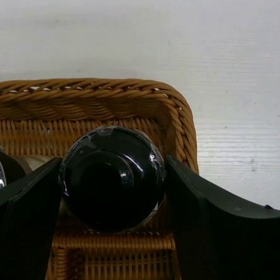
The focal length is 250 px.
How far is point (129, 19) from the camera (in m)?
0.287
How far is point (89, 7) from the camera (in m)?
0.295
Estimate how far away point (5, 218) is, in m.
0.076
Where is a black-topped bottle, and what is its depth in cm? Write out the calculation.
Position in the image: (111, 176)
Endpoints: (113, 126), (113, 232)
Size in the image = 232 - 126 = 106 px
Real size ~ 5.2 cm
Depth = focal length * real size / size in the image = 250 * 5.2 / 106 = 12.3 cm
